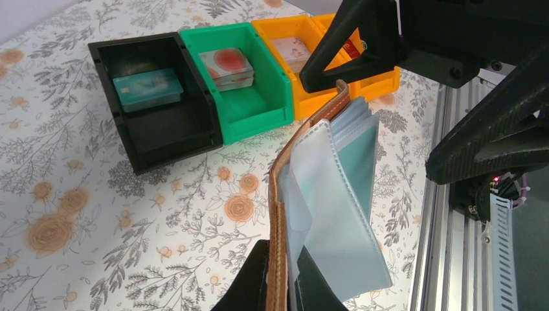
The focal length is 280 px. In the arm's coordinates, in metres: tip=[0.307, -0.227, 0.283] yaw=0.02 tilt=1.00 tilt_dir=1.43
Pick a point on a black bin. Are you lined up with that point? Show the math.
Black bin: at (168, 132)
Going straight down, the gripper lands at: (225, 304)
Error right in the picture ≈ -0.105 m
Error up in the picture ≈ 0.225 m
Picture right, in the arm's axes = (cos(yaw), sin(yaw)) = (cos(0.02), sin(0.02)) = (1.000, 0.020)
Picture up, in the arm's axes = (-sin(yaw), cos(yaw)) = (-0.020, 1.000)
Move = error right × picture right + error up × picture up = -0.105 × (1.000, 0.020) + 0.225 × (-0.020, 1.000) = (-0.110, 0.223) m
Target = tip + move = (0.307, -0.227) + (-0.110, 0.223) = (0.197, -0.004) m
Distance to move = √((-0.110)² + 0.223²) = 0.249 m
Lined up (within 0.02 m)? 0.249 ≥ 0.02, so no
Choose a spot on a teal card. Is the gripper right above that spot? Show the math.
Teal card: at (151, 89)
Going straight down, the gripper lands at: (225, 304)
Error right in the picture ≈ -0.138 m
Error up in the picture ≈ 0.287 m
Picture right, in the arm's axes = (cos(yaw), sin(yaw)) = (cos(0.02), sin(0.02)) = (1.000, 0.020)
Picture up, in the arm's axes = (-sin(yaw), cos(yaw)) = (-0.020, 1.000)
Move = error right × picture right + error up × picture up = -0.138 × (1.000, 0.020) + 0.287 × (-0.020, 1.000) = (-0.144, 0.284) m
Target = tip + move = (0.307, -0.227) + (-0.144, 0.284) = (0.163, 0.057) m
Distance to move = √((-0.144)² + 0.284²) = 0.318 m
Lined up (within 0.02 m)? 0.318 ≥ 0.02, so no
